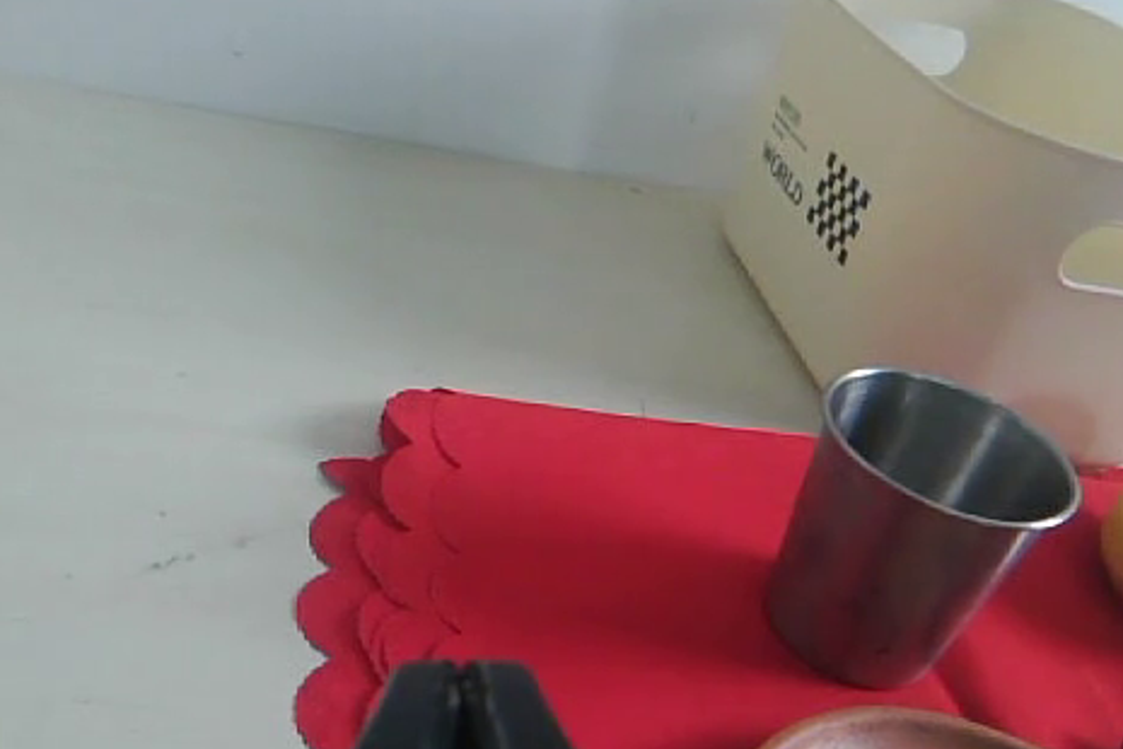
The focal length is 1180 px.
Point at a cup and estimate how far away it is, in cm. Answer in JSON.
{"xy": [947, 460], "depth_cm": 37.4}
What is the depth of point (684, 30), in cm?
62.3
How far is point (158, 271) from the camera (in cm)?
49.1
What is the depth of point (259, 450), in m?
0.408
